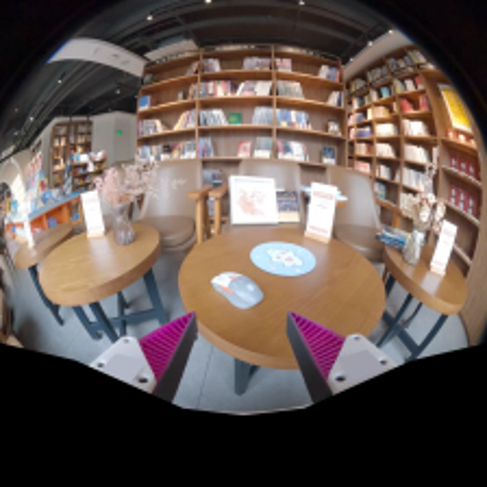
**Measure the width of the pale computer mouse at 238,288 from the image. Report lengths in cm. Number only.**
6.1

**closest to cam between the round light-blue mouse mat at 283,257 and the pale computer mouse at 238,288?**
pale computer mouse

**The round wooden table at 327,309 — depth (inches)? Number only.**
14.5

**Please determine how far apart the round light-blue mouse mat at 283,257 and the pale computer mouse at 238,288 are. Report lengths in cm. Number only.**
22.8

